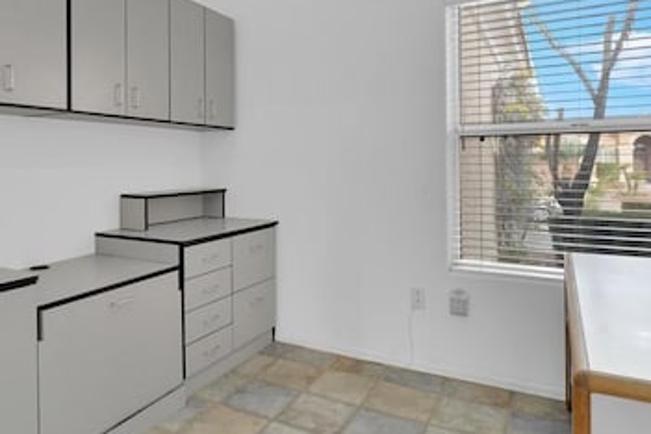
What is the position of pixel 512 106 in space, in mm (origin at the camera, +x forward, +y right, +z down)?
(2764, 983, -603)

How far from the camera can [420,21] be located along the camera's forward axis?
284 centimetres

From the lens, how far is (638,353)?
4.26 ft

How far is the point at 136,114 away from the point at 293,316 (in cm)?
168

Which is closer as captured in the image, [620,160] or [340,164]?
[620,160]

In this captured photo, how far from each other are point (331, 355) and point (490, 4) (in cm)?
226

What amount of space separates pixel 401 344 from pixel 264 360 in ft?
2.74

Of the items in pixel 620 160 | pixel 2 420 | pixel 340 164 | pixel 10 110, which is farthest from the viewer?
pixel 340 164

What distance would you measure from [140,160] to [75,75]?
3.05ft

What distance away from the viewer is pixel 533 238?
2.80 meters

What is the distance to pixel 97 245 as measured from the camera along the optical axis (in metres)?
2.72

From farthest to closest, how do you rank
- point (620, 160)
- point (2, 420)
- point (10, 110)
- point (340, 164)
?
point (340, 164), point (620, 160), point (10, 110), point (2, 420)

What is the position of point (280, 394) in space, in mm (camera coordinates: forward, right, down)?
(2752, -255, 923)

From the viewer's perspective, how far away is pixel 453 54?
2842 mm

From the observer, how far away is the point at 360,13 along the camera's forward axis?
298 centimetres

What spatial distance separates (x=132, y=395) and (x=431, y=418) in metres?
1.40

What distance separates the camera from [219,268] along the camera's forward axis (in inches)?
111

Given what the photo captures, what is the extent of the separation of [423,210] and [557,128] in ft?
2.60

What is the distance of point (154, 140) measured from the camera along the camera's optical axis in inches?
123

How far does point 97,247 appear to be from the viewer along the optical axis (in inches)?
107

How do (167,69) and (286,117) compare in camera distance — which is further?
(286,117)

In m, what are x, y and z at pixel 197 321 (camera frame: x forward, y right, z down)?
(2.67, -0.69, 0.55)

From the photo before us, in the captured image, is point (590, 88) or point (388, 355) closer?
point (590, 88)
